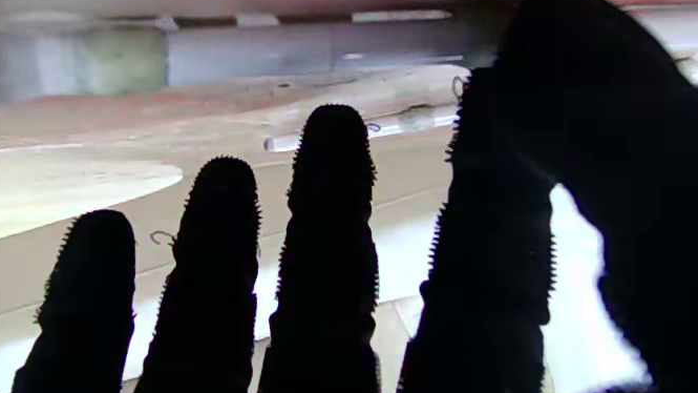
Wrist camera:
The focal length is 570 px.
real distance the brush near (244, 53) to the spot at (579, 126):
51 mm
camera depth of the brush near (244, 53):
90 mm
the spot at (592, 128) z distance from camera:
69 mm
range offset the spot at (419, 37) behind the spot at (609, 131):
30 mm
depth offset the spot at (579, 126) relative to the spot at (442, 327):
-44 mm
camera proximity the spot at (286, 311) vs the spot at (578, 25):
the spot at (578, 25)
